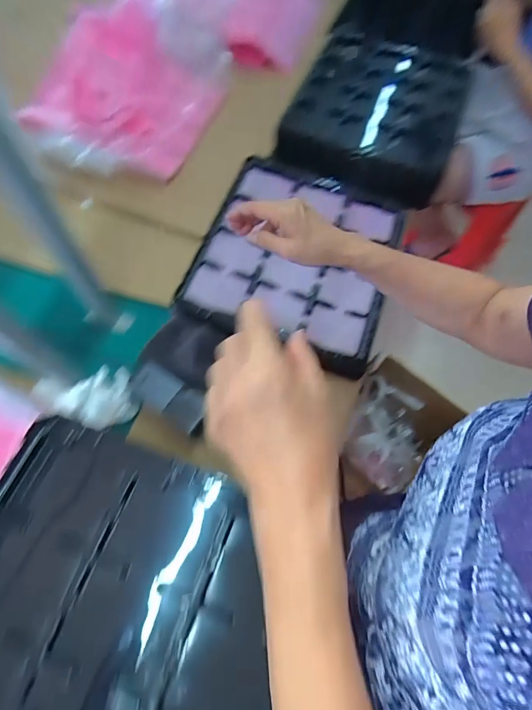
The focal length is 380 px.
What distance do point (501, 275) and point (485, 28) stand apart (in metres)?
0.79

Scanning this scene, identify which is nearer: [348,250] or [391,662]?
[391,662]

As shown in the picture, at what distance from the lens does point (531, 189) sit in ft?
3.34

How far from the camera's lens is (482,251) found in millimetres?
1328

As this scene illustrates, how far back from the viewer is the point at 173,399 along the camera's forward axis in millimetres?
559

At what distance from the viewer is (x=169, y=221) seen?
1.01 m

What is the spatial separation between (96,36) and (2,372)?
78.6cm

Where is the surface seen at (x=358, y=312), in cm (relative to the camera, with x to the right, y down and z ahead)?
(15.5, -7.2, 63.7)

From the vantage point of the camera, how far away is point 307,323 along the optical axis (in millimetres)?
625

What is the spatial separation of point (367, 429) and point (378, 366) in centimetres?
26.3

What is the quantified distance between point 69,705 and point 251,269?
569 millimetres

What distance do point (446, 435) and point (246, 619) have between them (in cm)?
24.6

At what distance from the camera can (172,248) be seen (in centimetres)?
87.7

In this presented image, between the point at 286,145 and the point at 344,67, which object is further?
the point at 344,67

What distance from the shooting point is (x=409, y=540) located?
264 millimetres

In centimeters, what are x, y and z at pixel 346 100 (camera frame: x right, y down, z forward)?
(16.2, -51.1, 76.1)

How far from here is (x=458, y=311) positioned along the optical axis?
1.528 feet

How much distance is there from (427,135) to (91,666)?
92.6 cm

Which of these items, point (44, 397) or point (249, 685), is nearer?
point (249, 685)

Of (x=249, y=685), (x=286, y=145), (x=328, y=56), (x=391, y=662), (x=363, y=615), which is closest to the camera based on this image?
(x=391, y=662)

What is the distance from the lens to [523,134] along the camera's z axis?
3.051ft

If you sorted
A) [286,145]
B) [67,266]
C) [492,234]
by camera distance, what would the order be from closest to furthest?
[67,266] < [286,145] < [492,234]

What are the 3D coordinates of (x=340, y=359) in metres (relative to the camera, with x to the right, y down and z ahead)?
(0.121, 0.007, 0.612)
